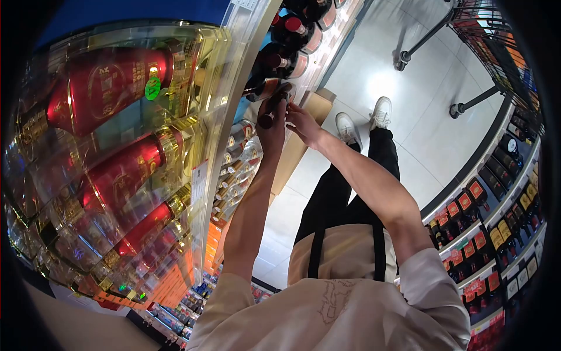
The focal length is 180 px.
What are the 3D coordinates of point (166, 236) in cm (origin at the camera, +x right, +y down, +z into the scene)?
(-29.3, 15.9, 38.8)

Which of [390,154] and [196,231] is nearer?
[196,231]

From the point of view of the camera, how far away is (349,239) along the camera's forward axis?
44.2 centimetres

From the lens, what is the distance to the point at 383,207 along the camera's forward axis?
0.882ft

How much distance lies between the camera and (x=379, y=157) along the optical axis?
2.114ft

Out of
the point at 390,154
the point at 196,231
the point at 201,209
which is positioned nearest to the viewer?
the point at 201,209

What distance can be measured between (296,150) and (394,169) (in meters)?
0.425

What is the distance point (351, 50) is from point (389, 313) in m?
1.180

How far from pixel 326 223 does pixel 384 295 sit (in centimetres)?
33.0

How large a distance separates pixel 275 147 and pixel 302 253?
31.2 cm

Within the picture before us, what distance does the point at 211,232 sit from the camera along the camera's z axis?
766mm

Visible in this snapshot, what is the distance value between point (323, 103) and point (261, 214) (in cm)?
47.3

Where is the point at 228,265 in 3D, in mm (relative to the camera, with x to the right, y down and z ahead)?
(-102, 186, 329)

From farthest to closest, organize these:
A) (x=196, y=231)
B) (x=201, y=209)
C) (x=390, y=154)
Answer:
(x=390, y=154), (x=196, y=231), (x=201, y=209)

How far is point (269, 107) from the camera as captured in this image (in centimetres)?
43.9

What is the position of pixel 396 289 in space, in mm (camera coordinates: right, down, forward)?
(199, 190, 206)

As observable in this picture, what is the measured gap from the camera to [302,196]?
1434 millimetres

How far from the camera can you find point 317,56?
0.496 m

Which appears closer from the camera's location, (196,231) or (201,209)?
(201,209)

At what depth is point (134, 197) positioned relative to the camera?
0.310m

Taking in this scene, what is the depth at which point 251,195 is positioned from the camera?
39.2cm

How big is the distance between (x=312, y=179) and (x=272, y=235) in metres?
0.956
